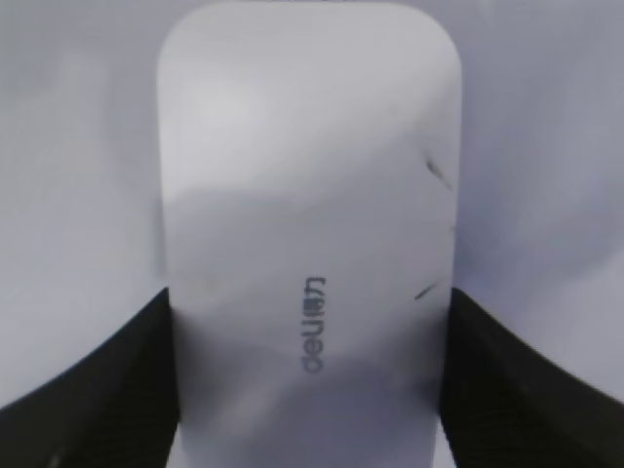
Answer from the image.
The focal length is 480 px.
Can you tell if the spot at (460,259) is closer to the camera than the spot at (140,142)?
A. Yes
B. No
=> B. No
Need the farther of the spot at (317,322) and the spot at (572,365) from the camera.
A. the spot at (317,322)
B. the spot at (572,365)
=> B. the spot at (572,365)
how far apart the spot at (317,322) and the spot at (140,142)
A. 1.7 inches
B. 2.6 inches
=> B. 2.6 inches
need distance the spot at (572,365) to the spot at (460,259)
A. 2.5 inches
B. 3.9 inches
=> A. 2.5 inches
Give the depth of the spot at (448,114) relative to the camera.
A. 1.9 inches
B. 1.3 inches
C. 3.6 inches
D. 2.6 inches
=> C. 3.6 inches
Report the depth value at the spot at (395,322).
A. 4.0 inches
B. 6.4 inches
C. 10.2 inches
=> A. 4.0 inches
